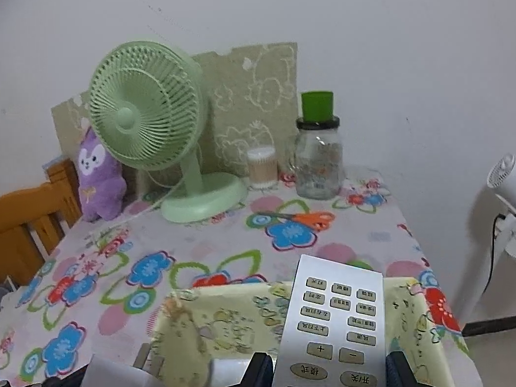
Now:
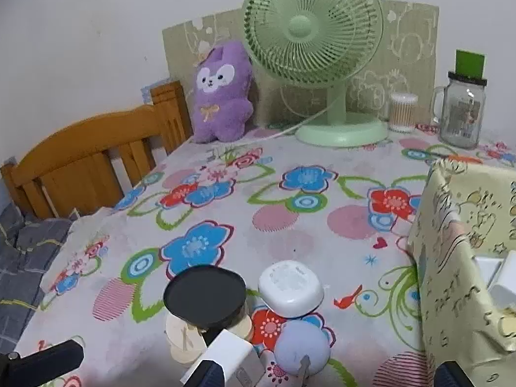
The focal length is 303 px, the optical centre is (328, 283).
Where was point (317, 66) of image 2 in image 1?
[149, 153]
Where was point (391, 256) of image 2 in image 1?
hidden
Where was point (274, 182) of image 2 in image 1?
[124, 276]
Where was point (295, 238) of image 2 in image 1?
[121, 343]
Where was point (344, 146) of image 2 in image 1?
[195, 221]
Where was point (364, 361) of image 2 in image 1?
out of view
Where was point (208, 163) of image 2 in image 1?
[86, 250]
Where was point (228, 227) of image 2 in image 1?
[83, 330]
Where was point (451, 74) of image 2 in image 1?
[298, 122]
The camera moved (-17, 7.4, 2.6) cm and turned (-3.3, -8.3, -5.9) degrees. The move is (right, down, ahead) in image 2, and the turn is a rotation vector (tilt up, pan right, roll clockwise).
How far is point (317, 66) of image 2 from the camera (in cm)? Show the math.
Same point in image 1: (149, 153)
Lens distortion: too large to triangulate
Depth by eye ~ 35.0 cm
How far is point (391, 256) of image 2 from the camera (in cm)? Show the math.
Same point in image 1: hidden, so can't triangulate
Depth by eye ~ 27.6 cm
